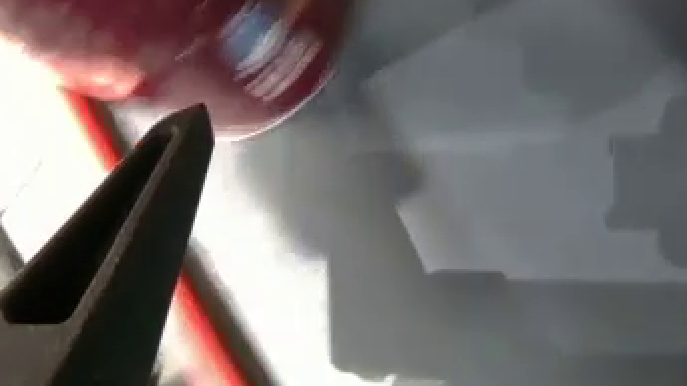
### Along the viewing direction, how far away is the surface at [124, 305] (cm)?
9.0 centimeters.

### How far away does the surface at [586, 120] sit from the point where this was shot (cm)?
18.1 centimeters.

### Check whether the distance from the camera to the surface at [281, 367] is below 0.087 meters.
Nope.

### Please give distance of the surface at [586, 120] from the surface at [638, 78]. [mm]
20 millimeters.

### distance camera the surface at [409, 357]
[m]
0.183 meters.

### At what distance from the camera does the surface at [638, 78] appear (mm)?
179 millimeters.

